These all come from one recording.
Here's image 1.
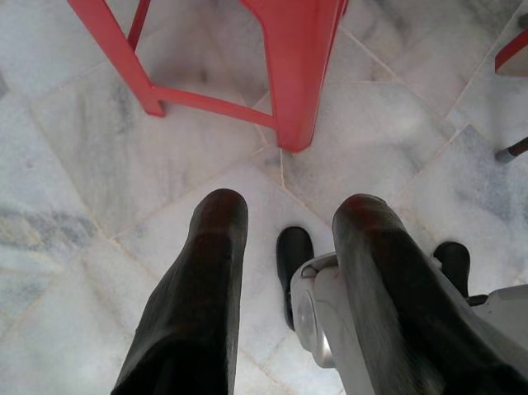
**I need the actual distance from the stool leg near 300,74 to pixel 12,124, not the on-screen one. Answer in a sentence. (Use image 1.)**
As the crow flies, the stool leg near 300,74 to pixel 12,124 is 63.0 centimeters.

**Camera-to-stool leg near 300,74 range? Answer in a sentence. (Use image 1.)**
The distance from the camera to the stool leg near 300,74 is 34.2 centimeters.

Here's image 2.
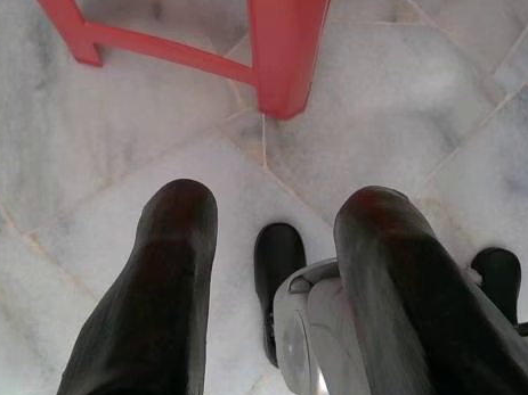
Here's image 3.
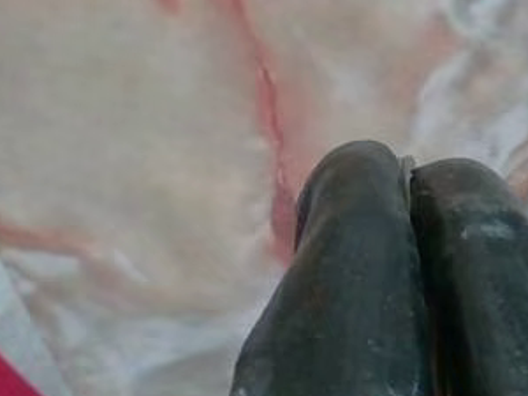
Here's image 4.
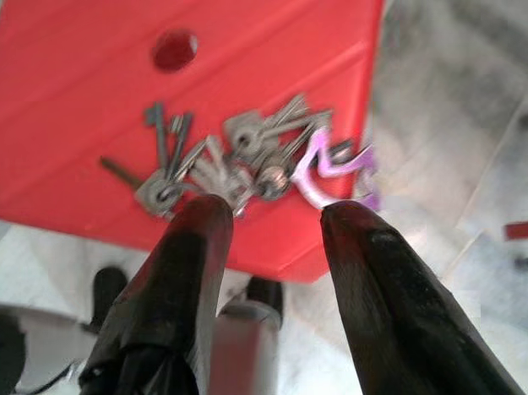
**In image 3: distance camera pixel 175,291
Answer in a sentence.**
From where the picture was taken, pixel 175,291 is about 38.6 centimeters away.

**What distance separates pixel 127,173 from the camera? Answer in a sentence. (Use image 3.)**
Relative to the camera, pixel 127,173 sits at a depth of 33.5 centimeters.

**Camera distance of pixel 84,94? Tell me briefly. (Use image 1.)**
From the lens, pixel 84,94 is about 66.4 centimeters away.

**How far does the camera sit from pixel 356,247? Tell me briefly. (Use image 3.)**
Along the camera's viewing axis, pixel 356,247 is 6.5 centimeters out.

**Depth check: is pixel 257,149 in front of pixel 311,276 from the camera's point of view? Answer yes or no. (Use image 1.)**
No

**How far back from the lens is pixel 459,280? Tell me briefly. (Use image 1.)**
The picture puts pixel 459,280 at a depth of 60.8 centimeters.

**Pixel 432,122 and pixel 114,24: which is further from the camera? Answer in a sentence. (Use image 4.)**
Of the two, pixel 432,122 and pixel 114,24, the farther is pixel 432,122.

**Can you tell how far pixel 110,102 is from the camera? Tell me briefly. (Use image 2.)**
The camera sees pixel 110,102 at a depth of 63.9 centimeters.

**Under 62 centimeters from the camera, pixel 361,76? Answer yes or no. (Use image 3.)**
Yes

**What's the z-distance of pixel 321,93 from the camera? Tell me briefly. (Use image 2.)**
Pixel 321,93 lies at roughly 65.5 centimeters from the camera.

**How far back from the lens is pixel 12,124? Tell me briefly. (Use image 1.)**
Pixel 12,124 lies at roughly 66.6 centimeters from the camera.

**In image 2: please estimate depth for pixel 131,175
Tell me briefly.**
Looking through the camera, pixel 131,175 is about 64.0 centimeters away.

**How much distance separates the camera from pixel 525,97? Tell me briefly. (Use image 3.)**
Pixel 525,97 appears at a camera distance of 33.6 centimeters.

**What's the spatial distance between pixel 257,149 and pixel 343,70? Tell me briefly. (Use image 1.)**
Pixel 257,149 and pixel 343,70 sit about 23.3 centimeters from each other.

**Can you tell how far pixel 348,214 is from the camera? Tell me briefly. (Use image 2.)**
The depth at pixel 348,214 is 10.0 centimeters.

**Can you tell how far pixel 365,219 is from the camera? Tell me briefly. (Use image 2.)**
Pixel 365,219 is at a depth of 9.0 centimeters.

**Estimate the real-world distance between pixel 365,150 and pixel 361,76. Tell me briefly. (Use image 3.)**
From pixel 365,150 to pixel 361,76 it is 23.8 centimeters.

